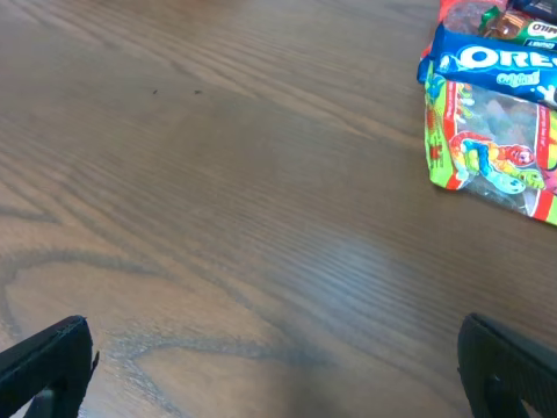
Q: What distance separates the spot at pixel (x=270, y=243) from the camera?
a) 190.3 cm
b) 24.3 cm
c) 48.3 cm
d) 95.9 cm
A: b
Q: From this vantage point, how far off is the spot at pixel (x=484, y=230)?
a) 16.9 cm
b) 26.0 cm
c) 61.8 cm
d) 40.1 cm
A: b
Q: Is the spot at pixel (x=170, y=158) at a shallower depth than the spot at pixel (x=134, y=28)?
a) No
b) Yes
A: b
Q: The spot at pixel (x=308, y=332) is how far from the camera?
a) 21.0 cm
b) 39.0 cm
c) 72.7 cm
d) 135.3 cm
A: a
